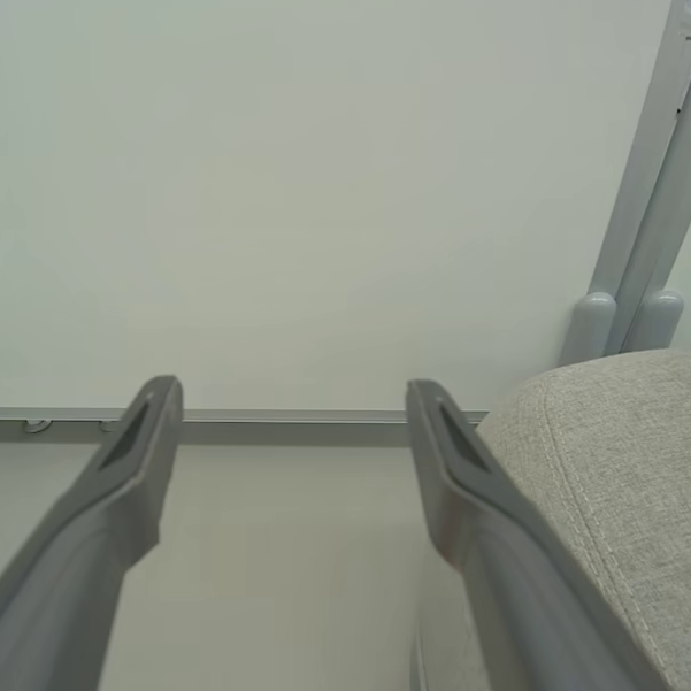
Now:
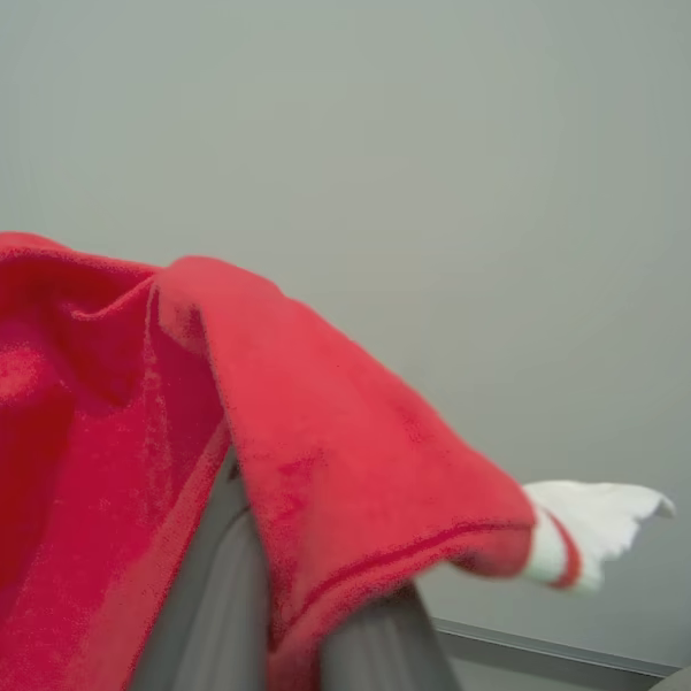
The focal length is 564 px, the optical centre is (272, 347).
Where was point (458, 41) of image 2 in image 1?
out of view
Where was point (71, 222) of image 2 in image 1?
out of view
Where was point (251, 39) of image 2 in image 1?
out of view
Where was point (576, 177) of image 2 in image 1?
out of view
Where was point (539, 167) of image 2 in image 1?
out of view
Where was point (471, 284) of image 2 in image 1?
[268, 0]
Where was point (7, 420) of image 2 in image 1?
out of view
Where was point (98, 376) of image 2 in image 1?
out of view
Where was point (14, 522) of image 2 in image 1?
out of view
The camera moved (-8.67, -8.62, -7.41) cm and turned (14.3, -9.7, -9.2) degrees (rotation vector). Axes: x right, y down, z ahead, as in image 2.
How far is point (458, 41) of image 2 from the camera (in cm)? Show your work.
Match in image 1: out of view, so can't triangulate
Estimated depth ≈ 48.4 cm
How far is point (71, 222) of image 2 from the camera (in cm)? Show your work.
Match in image 1: out of view, so can't triangulate
Estimated depth ≈ 65.2 cm
